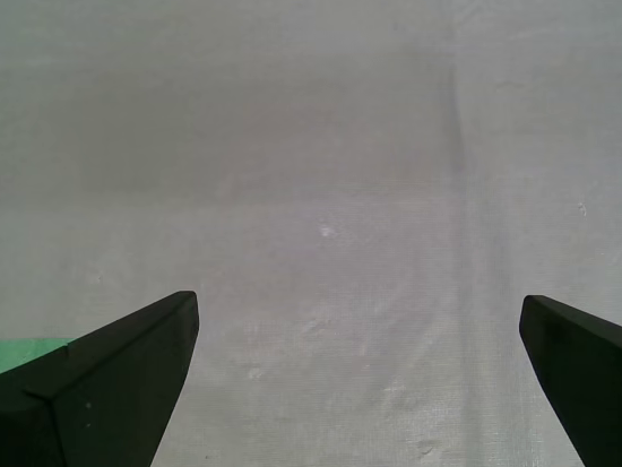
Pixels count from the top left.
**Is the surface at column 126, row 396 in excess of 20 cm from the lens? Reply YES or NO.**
NO

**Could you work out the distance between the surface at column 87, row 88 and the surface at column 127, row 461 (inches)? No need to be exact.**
about 9 in

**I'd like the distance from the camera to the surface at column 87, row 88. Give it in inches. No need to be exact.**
about 9 in

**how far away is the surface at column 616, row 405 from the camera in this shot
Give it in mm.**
about 75 mm

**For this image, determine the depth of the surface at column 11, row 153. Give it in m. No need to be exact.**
about 0.24 m

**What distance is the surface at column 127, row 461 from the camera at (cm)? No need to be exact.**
about 8 cm

